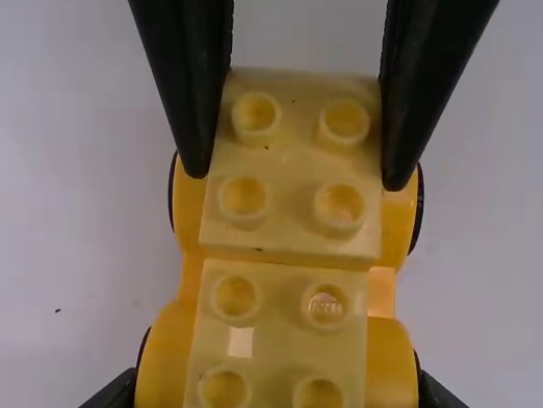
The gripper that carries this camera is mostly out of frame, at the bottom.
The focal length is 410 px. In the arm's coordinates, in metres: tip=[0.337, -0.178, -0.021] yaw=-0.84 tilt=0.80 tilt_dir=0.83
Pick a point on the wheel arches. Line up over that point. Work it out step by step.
Wheel arches: at (167, 387)
Going straight down, the gripper lands at: (269, 392)
Gap right in the picture ≈ -0.016 m
Gap up in the picture ≈ 0.001 m
Picture right, in the arm's axes = (cos(yaw), sin(yaw)) = (cos(-0.84), sin(-0.84)) = (0.667, -0.745)
Picture up, in the arm's axes = (-sin(yaw), cos(yaw)) = (0.745, 0.667)
Move = gap right × picture right + gap up × picture up = -0.016 × (0.667, -0.745) + 0.001 × (0.745, 0.667) = (-0.010, 0.013) m
New position = tip + move = (0.337, -0.178) + (-0.010, 0.013) = (0.327, -0.165) m
Distance to move = √((-0.010)² + 0.013²) = 0.016 m
Lined up before moving (within 0.02 m)? 0.016 < 0.02, so yes
